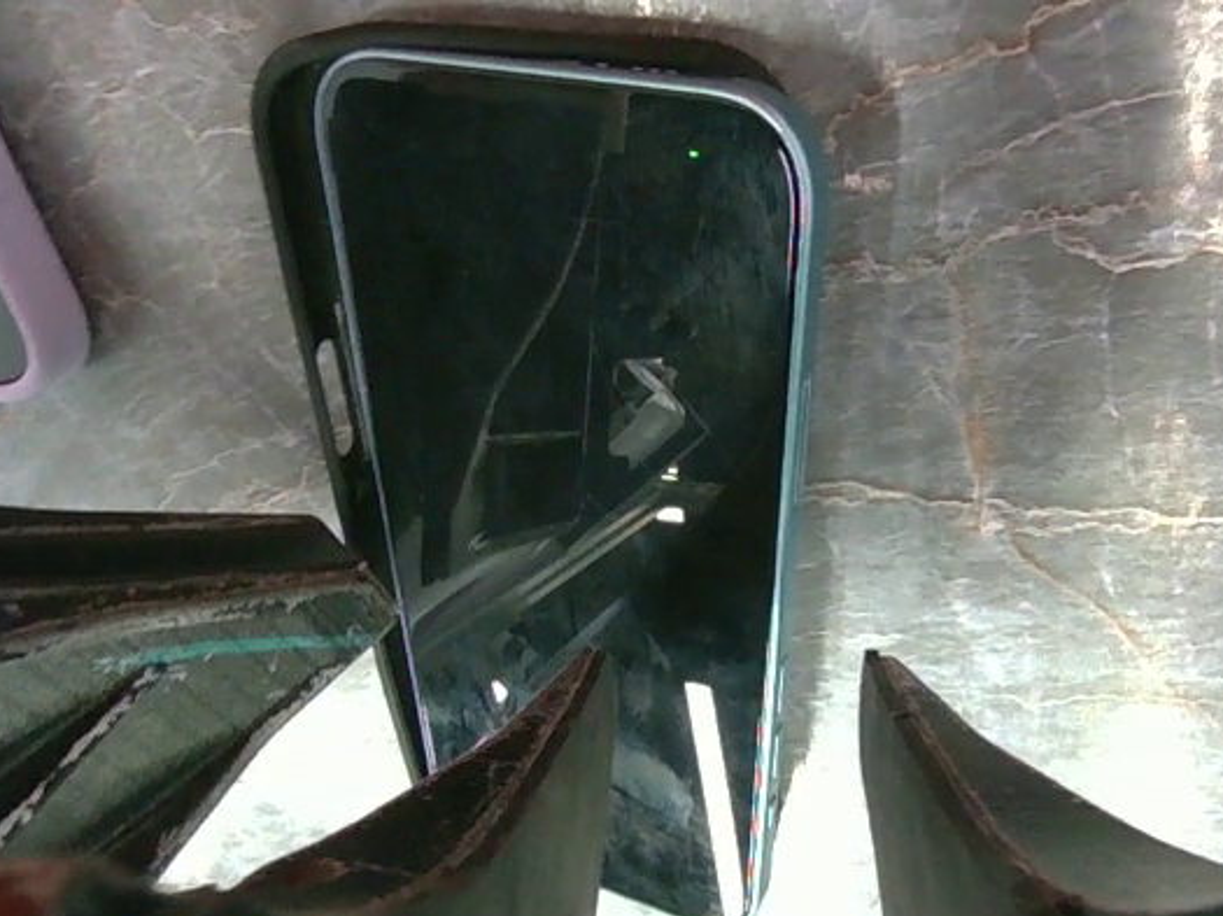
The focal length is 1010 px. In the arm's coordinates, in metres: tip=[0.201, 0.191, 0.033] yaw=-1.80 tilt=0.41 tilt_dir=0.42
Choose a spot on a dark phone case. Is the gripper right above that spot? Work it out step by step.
Dark phone case: pixel (627, 52)
Where the gripper would land: (762, 620)
Gap right in the image ≈ -0.018 m
Gap up in the image ≈ 0.082 m
Image right, in the arm's axes = (cos(yaw), sin(yaw)) = (cos(-1.80), sin(-1.80)) = (-0.227, -0.974)
Image up, in the arm's axes = (-sin(yaw), cos(yaw)) = (0.974, -0.227)
Move = gap right · image right + gap up · image up = -0.018 · (-0.227, -0.974) + 0.082 · (0.974, -0.227) = (0.084, -0.001) m
Goal = tip + move = (0.201, 0.191) + (0.084, -0.001) = (0.285, 0.190) m
Length of the move = √(0.084² + (-0.001)²) = 0.084 m
Lined up (within 0.02 m)? 0.084 ≥ 0.02, so no
